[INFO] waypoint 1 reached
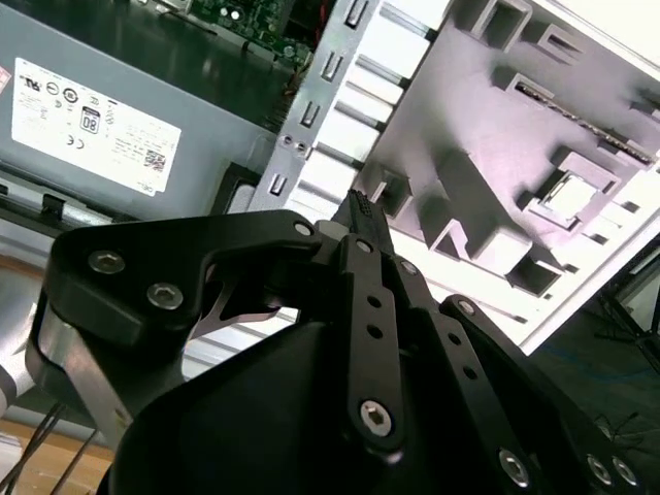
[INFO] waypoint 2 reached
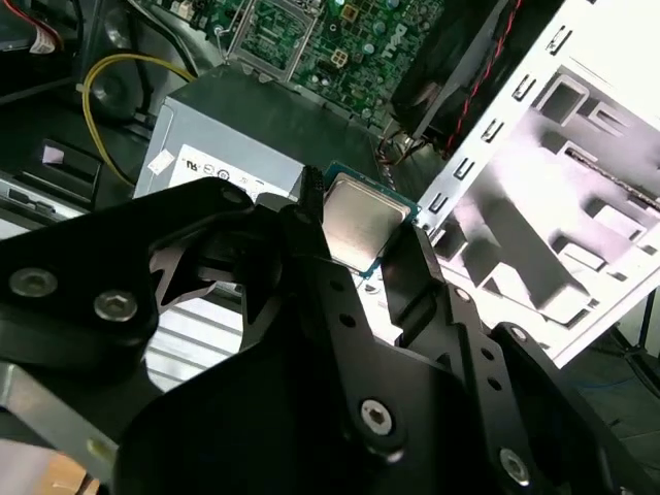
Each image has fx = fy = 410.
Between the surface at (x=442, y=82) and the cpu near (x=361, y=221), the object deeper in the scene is the surface at (x=442, y=82).
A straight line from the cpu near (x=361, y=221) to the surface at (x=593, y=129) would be 312 millimetres long.
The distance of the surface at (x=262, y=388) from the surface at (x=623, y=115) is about 400 millimetres.
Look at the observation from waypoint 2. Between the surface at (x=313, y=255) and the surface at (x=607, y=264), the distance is 434 millimetres.
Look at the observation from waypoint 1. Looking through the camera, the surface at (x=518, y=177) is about 365 millimetres away.
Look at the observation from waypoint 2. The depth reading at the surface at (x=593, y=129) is 356 millimetres.
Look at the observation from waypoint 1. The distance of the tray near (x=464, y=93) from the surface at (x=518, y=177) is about 94 millimetres.
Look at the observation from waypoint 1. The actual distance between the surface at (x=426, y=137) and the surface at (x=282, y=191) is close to 195 millimetres.
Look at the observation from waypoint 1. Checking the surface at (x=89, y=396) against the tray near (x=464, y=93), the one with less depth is the surface at (x=89, y=396).
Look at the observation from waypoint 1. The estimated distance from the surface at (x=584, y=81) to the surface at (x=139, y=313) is 371 millimetres.
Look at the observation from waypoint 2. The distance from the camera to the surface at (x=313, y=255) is 98 millimetres.
